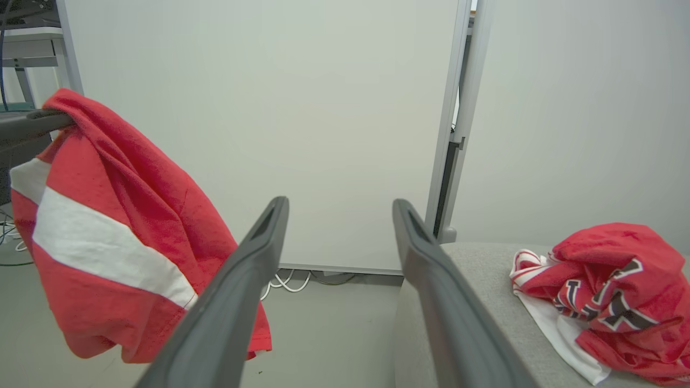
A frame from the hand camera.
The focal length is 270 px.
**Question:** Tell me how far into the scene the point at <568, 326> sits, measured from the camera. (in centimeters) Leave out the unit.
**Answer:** 27

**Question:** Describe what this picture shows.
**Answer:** A gripper's two grey fingers point forward between a red and white cloth hanging from a dark arm on the left and a crumpled red garment with dark, white-edged lettering on a grey surface to the right.

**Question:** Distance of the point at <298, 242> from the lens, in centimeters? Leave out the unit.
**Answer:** 81

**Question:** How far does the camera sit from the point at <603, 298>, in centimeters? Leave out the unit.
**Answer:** 22

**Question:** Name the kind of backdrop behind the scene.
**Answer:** Plain white panels

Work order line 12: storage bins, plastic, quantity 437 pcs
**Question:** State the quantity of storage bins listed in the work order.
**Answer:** 437 pcs

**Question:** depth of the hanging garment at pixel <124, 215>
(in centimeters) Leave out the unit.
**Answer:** 17

